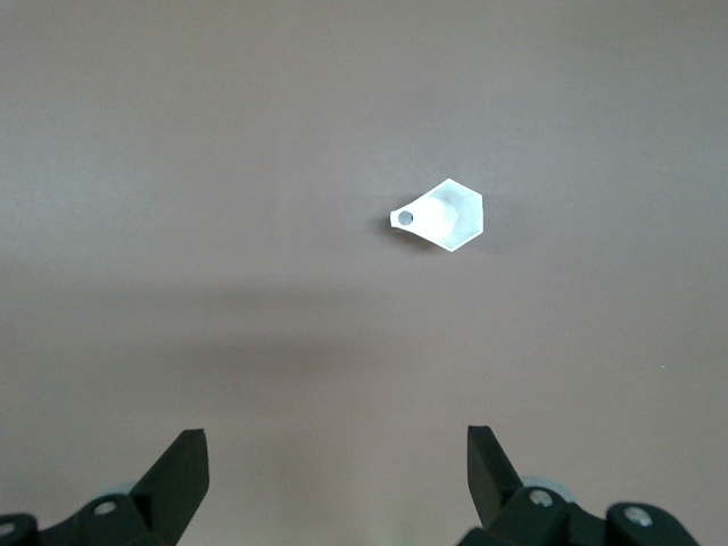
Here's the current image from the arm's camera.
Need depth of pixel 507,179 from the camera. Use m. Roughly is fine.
0.63 metres

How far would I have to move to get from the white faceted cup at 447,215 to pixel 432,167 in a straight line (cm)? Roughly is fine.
8 centimetres

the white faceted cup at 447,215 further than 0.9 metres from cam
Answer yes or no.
no

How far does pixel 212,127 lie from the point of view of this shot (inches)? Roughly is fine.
25 inches

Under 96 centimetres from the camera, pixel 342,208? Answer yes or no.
yes

